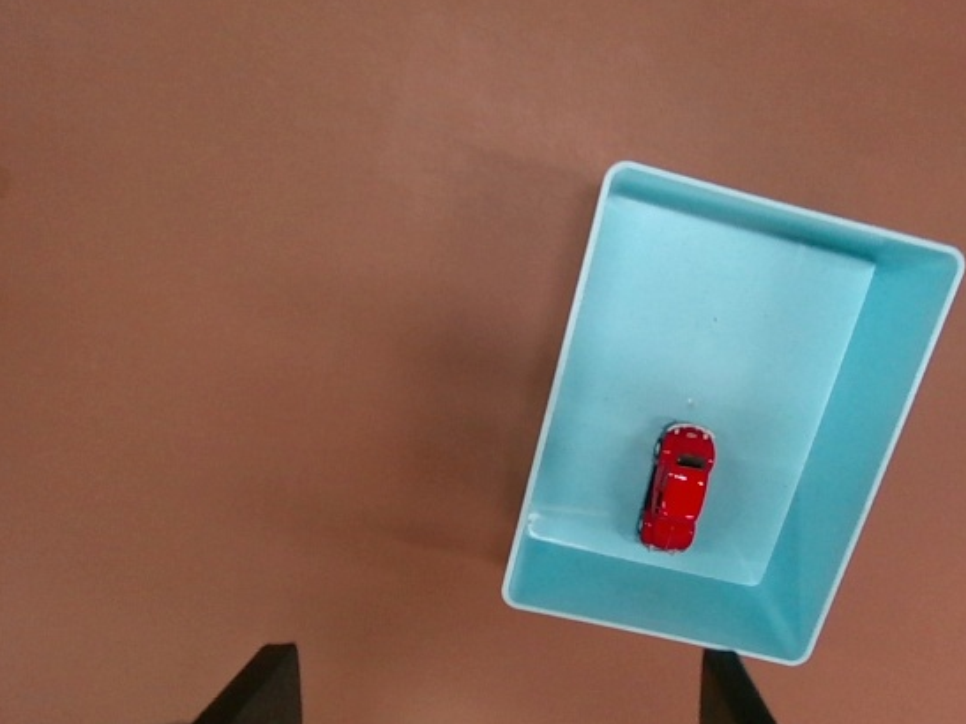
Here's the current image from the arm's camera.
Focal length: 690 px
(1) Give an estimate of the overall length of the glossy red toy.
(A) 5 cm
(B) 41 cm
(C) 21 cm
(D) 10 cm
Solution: (D) 10 cm
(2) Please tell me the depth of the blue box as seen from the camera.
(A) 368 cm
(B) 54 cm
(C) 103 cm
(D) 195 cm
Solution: (B) 54 cm
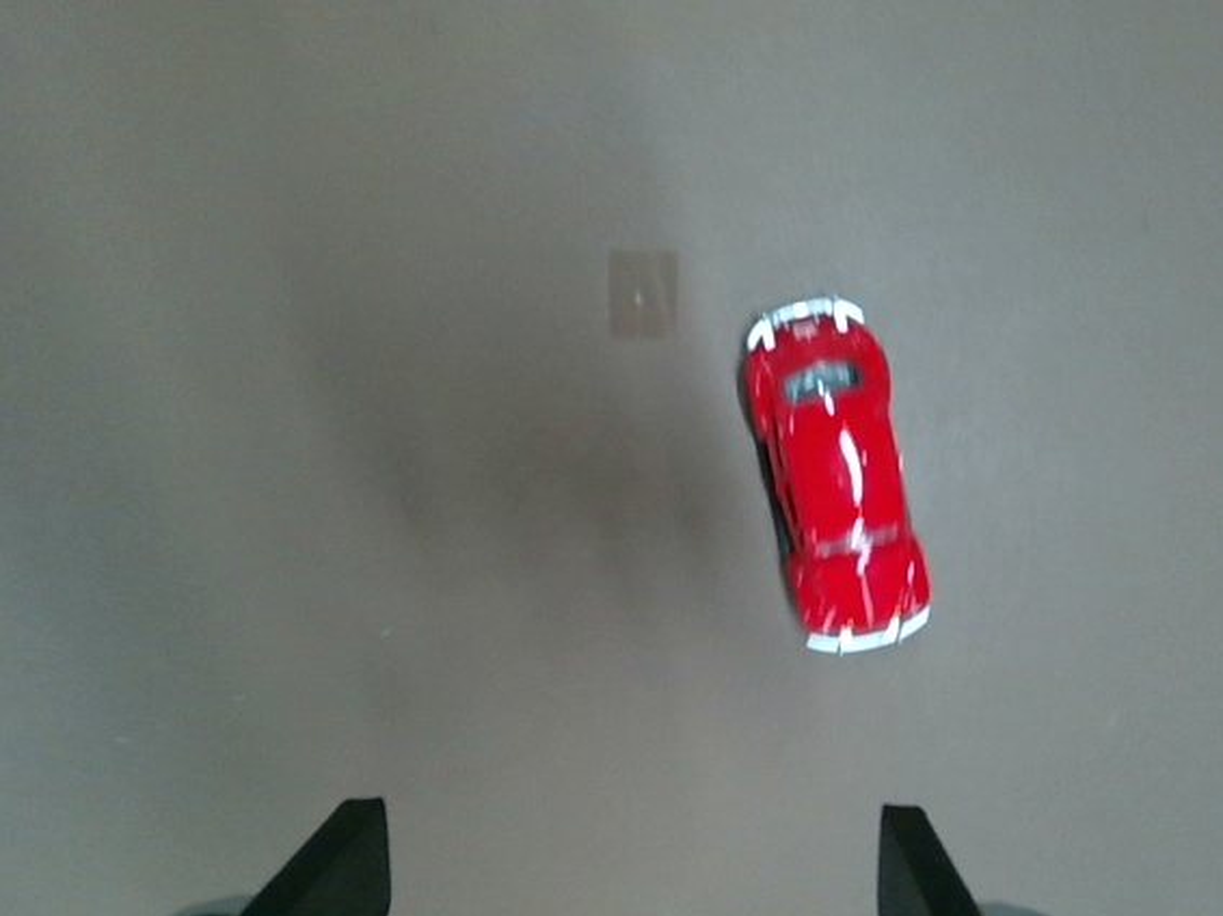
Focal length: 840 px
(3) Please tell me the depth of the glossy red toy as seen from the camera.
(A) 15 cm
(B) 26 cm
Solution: (B) 26 cm
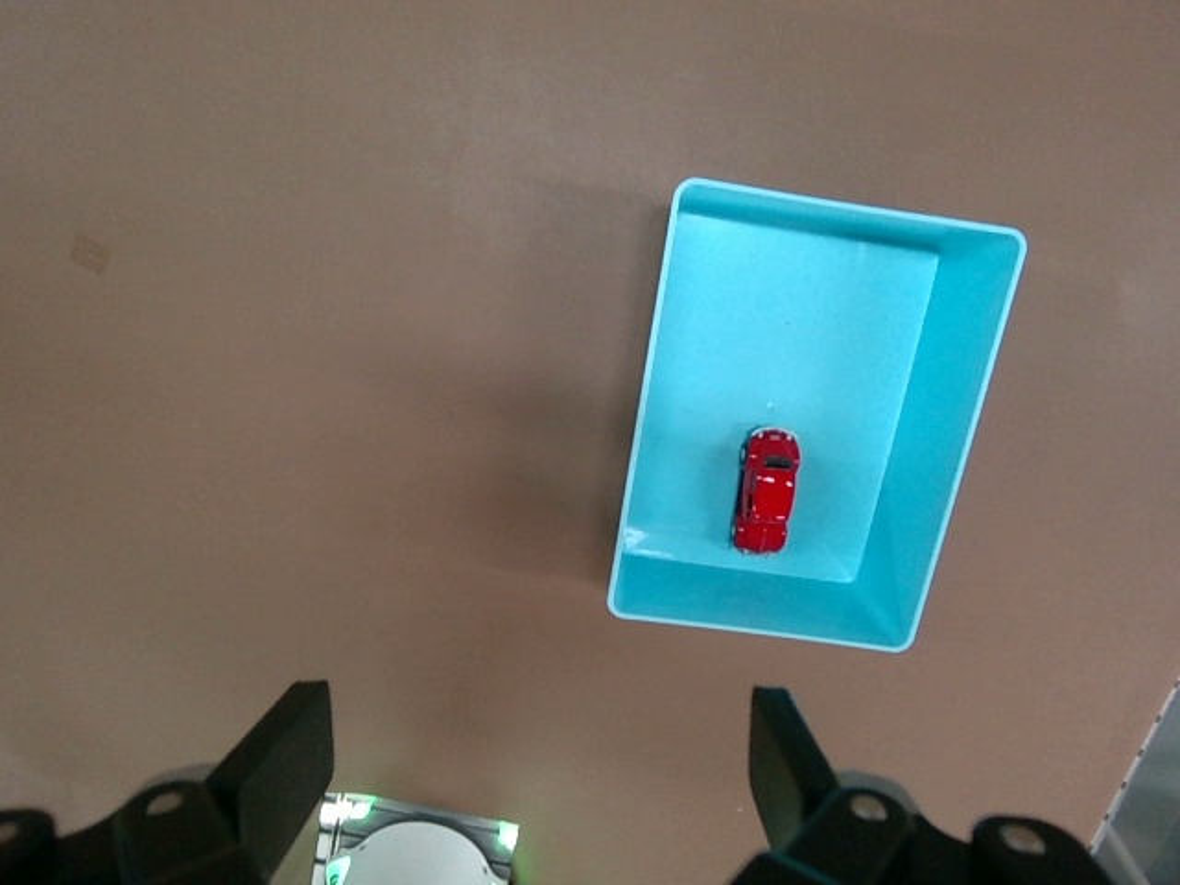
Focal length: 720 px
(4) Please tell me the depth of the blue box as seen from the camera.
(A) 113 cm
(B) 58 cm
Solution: (B) 58 cm
